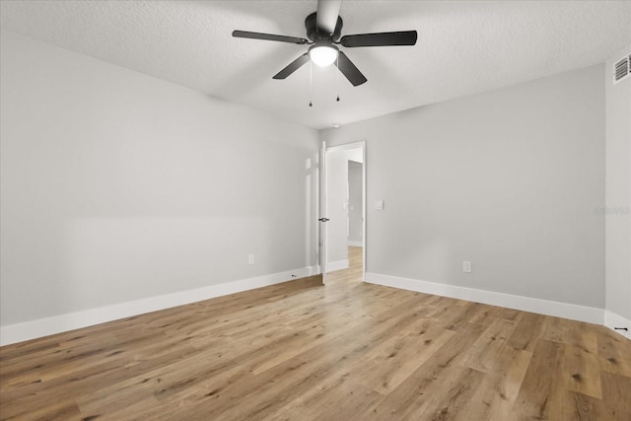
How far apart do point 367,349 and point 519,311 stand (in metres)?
1.97

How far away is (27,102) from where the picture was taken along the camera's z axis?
242 centimetres

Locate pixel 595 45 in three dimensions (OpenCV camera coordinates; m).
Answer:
(2.32, -1.37, 2.45)

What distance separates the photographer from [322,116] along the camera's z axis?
436 centimetres

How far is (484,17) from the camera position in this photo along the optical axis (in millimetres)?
2109

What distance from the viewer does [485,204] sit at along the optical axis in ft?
11.2

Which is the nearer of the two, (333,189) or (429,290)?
(429,290)

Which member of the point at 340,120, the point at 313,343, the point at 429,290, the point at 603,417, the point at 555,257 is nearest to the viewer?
the point at 603,417

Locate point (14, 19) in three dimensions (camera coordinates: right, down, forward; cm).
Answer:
(-222, -141, 217)

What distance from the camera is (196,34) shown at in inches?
92.3

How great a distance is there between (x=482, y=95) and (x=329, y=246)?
3144mm

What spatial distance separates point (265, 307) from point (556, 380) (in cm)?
247

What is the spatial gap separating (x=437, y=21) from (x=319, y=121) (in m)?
2.59

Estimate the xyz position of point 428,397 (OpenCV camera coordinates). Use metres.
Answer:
(0.63, 1.05, 1.65)

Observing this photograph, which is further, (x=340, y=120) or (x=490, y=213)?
(x=340, y=120)

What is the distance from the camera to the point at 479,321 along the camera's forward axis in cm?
281

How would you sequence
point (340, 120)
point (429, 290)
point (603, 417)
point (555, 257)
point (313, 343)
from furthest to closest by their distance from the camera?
point (340, 120) → point (429, 290) → point (555, 257) → point (313, 343) → point (603, 417)

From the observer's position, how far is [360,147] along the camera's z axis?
4.65 metres

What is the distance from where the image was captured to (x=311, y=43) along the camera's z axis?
89.4 inches

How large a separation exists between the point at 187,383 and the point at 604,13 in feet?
12.1

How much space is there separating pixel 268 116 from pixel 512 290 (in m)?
3.75

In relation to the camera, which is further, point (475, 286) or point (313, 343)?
point (475, 286)

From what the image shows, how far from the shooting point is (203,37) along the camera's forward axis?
2396 mm
